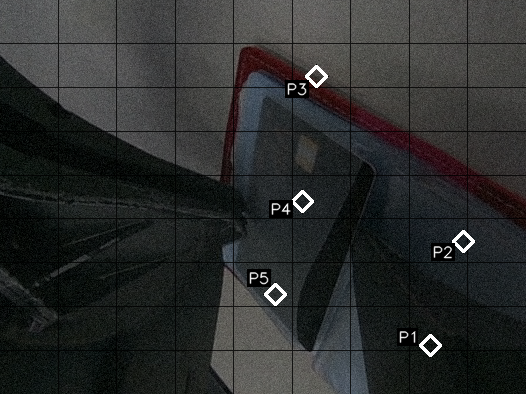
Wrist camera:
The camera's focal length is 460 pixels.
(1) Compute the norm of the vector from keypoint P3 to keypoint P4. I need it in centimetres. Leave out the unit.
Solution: 4.4
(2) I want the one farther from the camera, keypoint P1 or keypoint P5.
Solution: keypoint P5
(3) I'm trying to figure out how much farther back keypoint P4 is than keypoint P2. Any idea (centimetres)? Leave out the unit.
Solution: 4.2
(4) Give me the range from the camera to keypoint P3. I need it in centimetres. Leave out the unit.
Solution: 15.8
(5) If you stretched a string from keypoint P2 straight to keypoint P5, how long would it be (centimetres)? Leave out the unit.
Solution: 8.7
